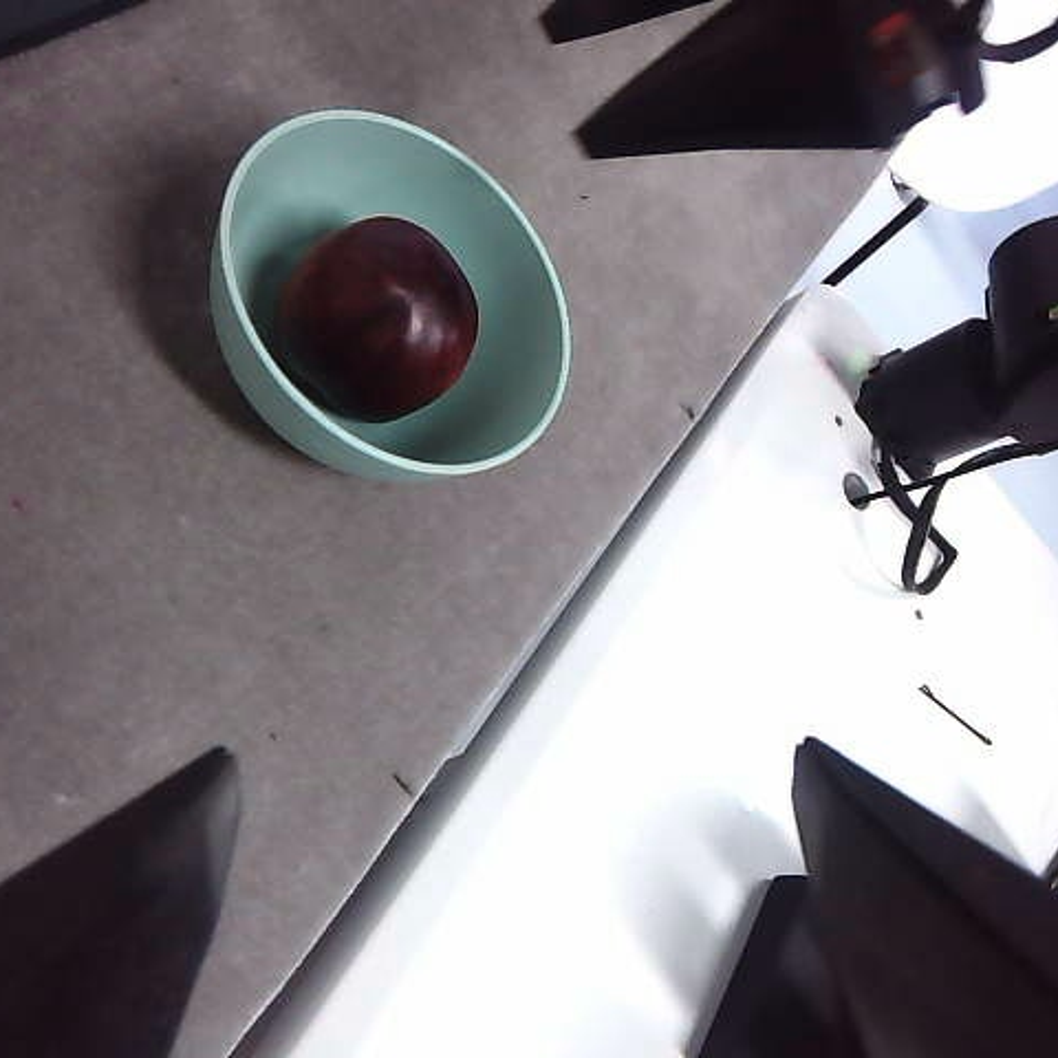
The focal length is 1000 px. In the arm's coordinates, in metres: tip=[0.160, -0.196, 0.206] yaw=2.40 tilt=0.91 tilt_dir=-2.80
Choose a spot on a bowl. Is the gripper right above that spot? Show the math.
Bowl: pixel (536, 419)
Going straight down, the gripper lands at: (164, 882)
Offset right in the image: about 0.084 m
Offset up in the image: about 0.139 m
Image right, in the arm's axes = (cos(yaw), sin(yaw)) = (cos(2.40), sin(2.40)) = (-0.737, 0.675)
Image up, in the arm's axes = (-sin(yaw), cos(yaw)) = (-0.675, -0.737)
Move = offset right * image right + offset up * image up = 0.084 * (-0.737, 0.675) + 0.139 * (-0.675, -0.737) = (-0.156, -0.046) m
Target = tip + move = (0.160, -0.196) + (-0.156, -0.046) = (0.004, -0.242) m
Distance to move = sqrt((-0.156)^2 + (-0.046)^2) = 0.163 m
Lined up (within 0.02 m)? 0.163 >= 0.02, so no
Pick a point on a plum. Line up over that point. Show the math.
Plum: pixel (375, 318)
Going straight down, the gripper lands at: (164, 882)
Offset right in the image: about 0.026 m
Offset up in the image: about 0.155 m
Image right, in the arm's axes = (cos(yaw), sin(yaw)) = (cos(2.40), sin(2.40)) = (-0.737, 0.675)
Image up, in the arm's axes = (-sin(yaw), cos(yaw)) = (-0.675, -0.737)
Move = offset right * image right + offset up * image up = 0.026 * (-0.737, 0.675) + 0.155 * (-0.675, -0.737) = (-0.124, -0.097) m
Target = tip + move = (0.160, -0.196) + (-0.124, -0.097) = (0.036, -0.293) m
Distance to move = sqrt((-0.124)^2 + (-0.097)^2) = 0.157 m
Lined up before the move (within 0.02 m)? 0.157 >= 0.02, so no
